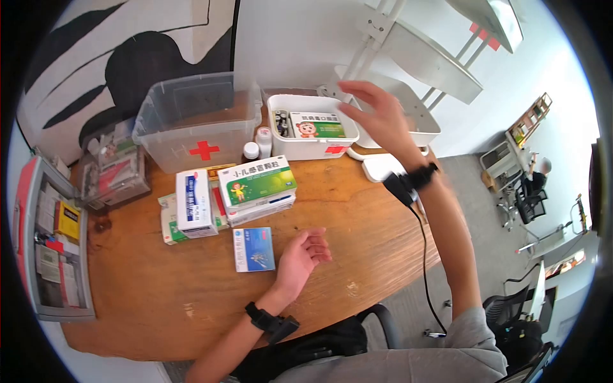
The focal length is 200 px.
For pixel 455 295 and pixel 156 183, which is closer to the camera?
pixel 455 295

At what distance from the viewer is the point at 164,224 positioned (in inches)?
12.40

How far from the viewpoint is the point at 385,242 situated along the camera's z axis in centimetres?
47.4

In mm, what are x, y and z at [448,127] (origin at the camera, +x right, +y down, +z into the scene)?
(1296, -550, 1388)

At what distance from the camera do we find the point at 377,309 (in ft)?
1.63

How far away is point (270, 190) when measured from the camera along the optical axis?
35.8 centimetres

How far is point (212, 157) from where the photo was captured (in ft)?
1.34

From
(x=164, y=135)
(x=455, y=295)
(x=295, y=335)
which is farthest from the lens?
(x=164, y=135)

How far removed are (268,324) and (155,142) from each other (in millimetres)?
471

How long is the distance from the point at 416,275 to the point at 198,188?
0.58m

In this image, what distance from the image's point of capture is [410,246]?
1.600 ft

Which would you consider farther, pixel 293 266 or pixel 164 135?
pixel 164 135

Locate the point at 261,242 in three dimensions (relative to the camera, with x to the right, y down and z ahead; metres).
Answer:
(-0.091, 0.110, 0.376)

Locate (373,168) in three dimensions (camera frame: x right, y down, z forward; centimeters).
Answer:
(19.1, -5.6, 54.1)

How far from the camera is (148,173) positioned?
0.35m

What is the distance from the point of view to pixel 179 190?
28.4 centimetres

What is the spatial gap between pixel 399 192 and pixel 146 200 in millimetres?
549

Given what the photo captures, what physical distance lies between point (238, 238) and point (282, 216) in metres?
0.11

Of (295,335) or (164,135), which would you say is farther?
(164,135)

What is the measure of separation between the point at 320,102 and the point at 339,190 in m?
0.25

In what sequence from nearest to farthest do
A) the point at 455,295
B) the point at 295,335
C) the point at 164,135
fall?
the point at 455,295, the point at 295,335, the point at 164,135

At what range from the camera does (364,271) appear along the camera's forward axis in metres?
0.42

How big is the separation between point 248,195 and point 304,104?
300mm
